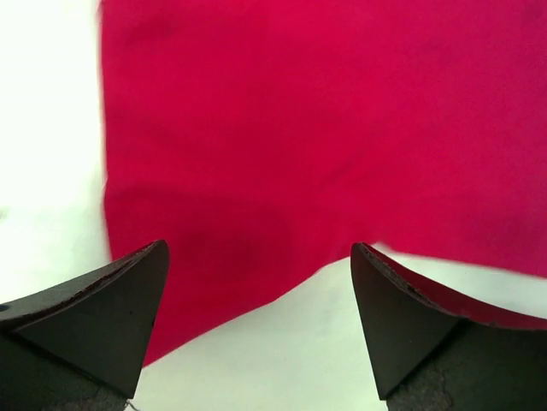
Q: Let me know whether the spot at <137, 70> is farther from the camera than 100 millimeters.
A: yes
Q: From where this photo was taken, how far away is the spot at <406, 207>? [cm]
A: 32 centimeters
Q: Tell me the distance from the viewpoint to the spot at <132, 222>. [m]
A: 0.23 meters
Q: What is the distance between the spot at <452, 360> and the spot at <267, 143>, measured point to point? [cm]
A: 21 centimeters
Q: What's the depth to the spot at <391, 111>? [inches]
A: 12 inches
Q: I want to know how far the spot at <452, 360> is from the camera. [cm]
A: 7 centimeters
